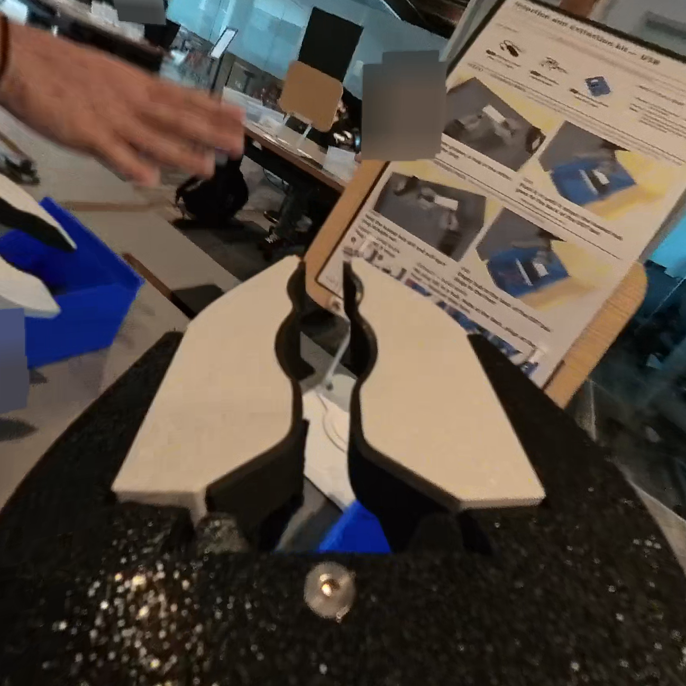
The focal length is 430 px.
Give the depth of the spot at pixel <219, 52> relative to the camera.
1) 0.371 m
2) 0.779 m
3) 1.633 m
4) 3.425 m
4)
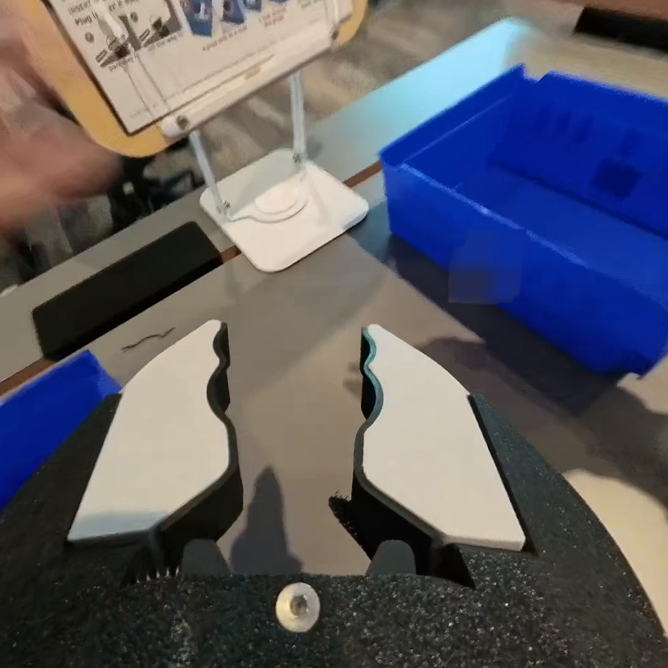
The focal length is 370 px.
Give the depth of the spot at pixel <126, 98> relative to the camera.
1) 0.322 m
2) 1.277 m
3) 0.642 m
1)
